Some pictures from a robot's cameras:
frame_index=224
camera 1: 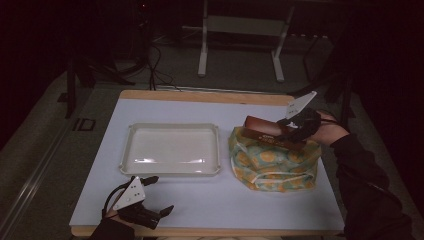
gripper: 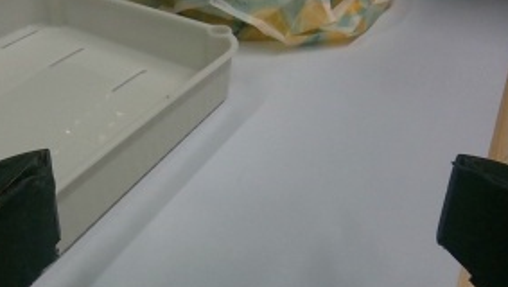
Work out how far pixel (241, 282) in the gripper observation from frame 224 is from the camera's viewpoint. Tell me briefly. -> 6.6 inches or so.
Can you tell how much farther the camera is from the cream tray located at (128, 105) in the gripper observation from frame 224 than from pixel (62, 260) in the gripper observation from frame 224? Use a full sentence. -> The cream tray located at (128, 105) in the gripper observation from frame 224 is 3.4 inches farther back.
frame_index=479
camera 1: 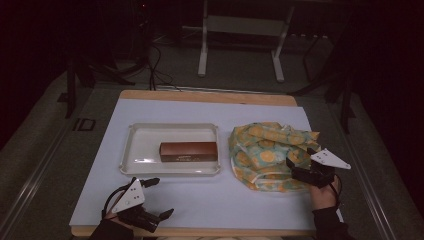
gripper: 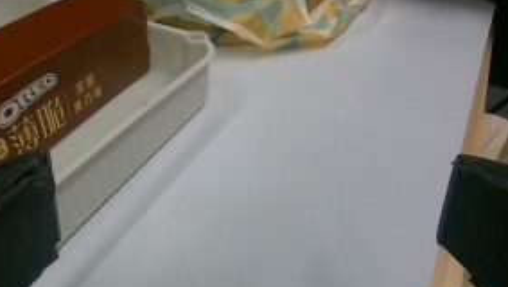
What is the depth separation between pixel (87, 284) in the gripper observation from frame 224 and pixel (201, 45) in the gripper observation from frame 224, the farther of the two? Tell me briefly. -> About 4.3 inches.
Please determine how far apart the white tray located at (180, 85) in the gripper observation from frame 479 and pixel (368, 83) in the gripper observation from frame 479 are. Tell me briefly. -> About 6.0 inches.
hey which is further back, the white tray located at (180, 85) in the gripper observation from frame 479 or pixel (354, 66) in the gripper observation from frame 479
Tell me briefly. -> Farther: pixel (354, 66) in the gripper observation from frame 479
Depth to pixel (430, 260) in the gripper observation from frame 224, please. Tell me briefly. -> About 7.3 inches.
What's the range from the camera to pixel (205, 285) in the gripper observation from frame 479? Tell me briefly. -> Its depth is about 6.6 inches.
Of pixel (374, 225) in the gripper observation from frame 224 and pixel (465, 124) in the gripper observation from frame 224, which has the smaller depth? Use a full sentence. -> Pixel (374, 225) in the gripper observation from frame 224 is closer to the camera.
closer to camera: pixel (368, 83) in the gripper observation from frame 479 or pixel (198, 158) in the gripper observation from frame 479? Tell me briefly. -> Pixel (198, 158) in the gripper observation from frame 479, I think.
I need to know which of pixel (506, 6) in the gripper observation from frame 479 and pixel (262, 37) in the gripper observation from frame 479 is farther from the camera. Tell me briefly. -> Probably pixel (506, 6) in the gripper observation from frame 479.
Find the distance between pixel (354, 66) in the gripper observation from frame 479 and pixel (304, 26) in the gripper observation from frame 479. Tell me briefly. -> ~2.2 inches
